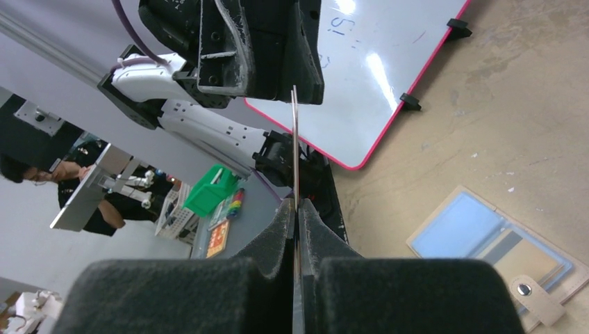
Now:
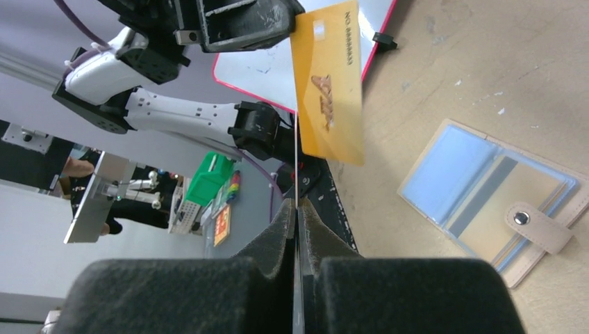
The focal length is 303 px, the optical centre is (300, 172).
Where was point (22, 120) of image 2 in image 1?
[39, 100]
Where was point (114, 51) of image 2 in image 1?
[171, 71]
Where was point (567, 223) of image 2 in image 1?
[561, 300]
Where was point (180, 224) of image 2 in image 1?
[168, 228]
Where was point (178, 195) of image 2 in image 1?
[171, 198]
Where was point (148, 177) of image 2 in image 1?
[144, 176]
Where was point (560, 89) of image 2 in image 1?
[565, 182]
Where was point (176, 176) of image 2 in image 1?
[172, 179]
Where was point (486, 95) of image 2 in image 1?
[499, 172]
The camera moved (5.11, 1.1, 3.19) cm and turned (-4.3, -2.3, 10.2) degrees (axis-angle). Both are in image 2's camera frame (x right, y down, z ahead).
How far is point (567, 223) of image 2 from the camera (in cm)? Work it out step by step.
Same point in image 1: (561, 300)
Lens distortion: small
Without the rotation = (561, 300) rotated by (4.3, 2.3, -10.2) degrees = (594, 229)
Shift in x = 594 - 567 = 27 px
Pixels from centre = 594 - 300 = 294 px
Depth = (focal length * move right - pixels from centre * move ahead) / shift = (303 * 5.11 - 294 * 3.19) / 27 = (1548.33 - 937.86) / 27 = 610.47 / 27 = 22.6 cm
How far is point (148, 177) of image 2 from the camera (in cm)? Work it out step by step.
Same point in image 1: (144, 176)
Lens distortion: small
Without the rotation = (144, 176) rotated by (4.3, 2.3, -10.2) degrees = (160, 179)
Shift in x = 160 - 148 = 12 px
Pixels from centre = 160 - 300 = -140 px
Depth = (focal length * move right - pixels from centre * move ahead) / shift = (303 * 5.11 - (-140) * 3.19) / 12 = (1548.33 - (-446.6)) / 12 = 1994.93 / 12 = 166.2 cm
